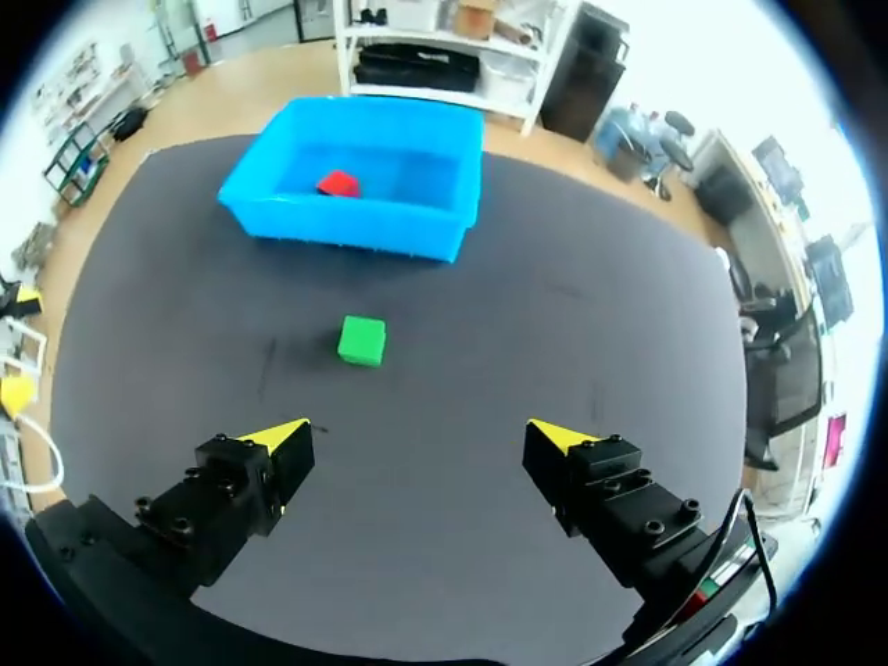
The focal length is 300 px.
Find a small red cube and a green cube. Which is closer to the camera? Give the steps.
Small red cube: at (337, 183), depth ≈ 25.2 cm
Green cube: at (362, 343), depth ≈ 20.9 cm
Comparison: 20.9 < 25.2
Closer: green cube
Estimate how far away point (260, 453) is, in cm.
6.8
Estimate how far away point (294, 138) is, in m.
0.278
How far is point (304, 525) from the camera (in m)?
0.185
